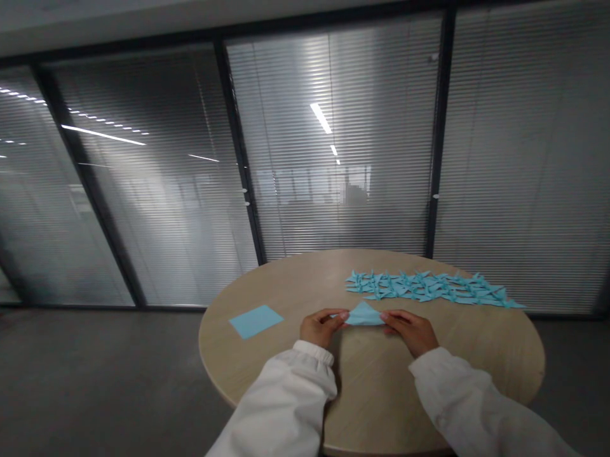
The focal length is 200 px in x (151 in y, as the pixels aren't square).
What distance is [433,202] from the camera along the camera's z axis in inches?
43.51

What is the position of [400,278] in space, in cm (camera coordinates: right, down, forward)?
(31.9, 22.2, 64.7)

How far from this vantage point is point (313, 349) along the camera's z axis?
318 millimetres

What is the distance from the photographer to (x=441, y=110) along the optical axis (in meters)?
0.95

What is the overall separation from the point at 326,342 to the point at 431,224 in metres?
1.12

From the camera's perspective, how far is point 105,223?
1.70 metres

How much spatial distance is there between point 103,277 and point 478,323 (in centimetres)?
246.7

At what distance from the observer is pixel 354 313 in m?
0.39

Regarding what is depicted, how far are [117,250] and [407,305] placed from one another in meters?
2.13

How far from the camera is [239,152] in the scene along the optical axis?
1232 millimetres

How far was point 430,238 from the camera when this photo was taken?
1.18 metres

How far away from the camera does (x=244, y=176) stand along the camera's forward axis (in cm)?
127.8

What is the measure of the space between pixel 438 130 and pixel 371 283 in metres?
1.08

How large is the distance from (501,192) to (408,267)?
3.015ft

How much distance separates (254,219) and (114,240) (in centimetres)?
120.2

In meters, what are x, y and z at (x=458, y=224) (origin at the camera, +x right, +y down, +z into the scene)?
(0.911, -0.029, 1.108)

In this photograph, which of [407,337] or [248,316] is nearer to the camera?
[407,337]

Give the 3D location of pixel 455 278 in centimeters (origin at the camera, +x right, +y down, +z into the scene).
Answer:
(49.0, 21.5, 60.7)

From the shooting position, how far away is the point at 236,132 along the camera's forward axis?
4.027ft
